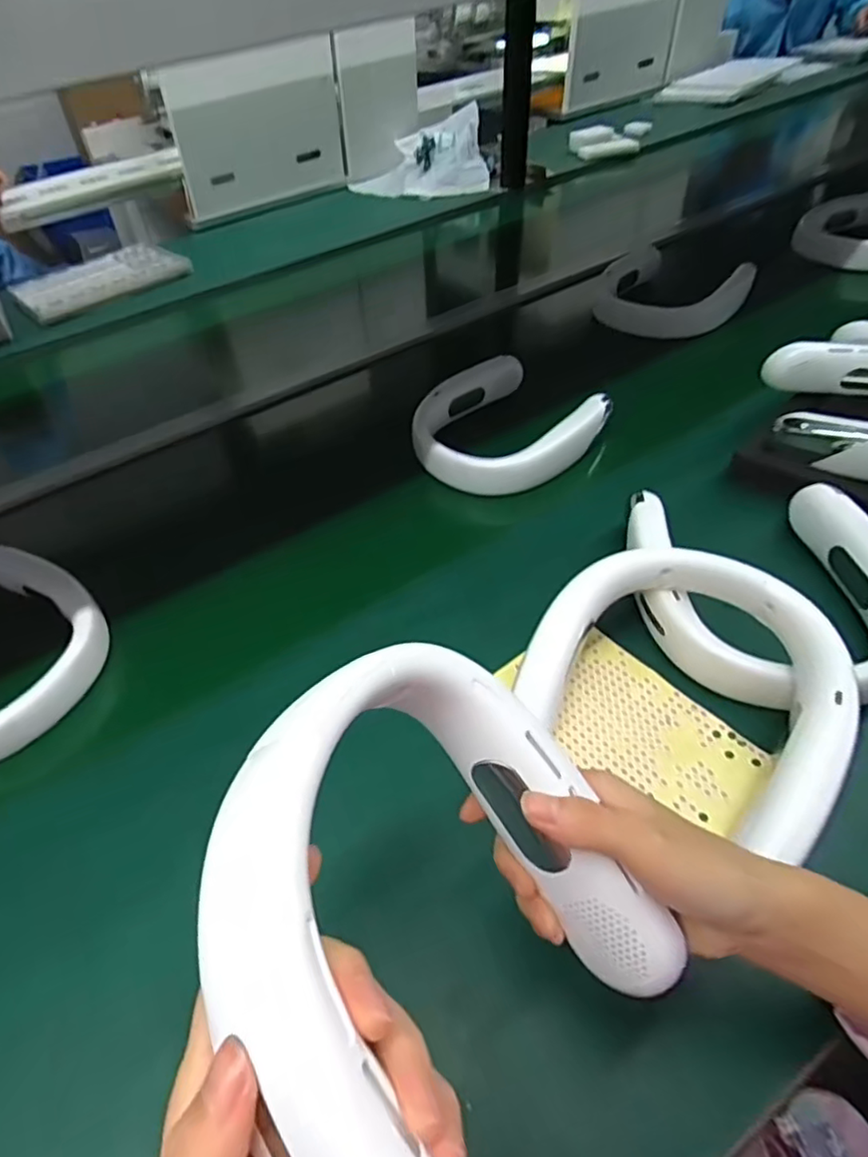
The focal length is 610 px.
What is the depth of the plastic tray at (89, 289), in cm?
125.4
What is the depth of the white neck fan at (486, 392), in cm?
69.3
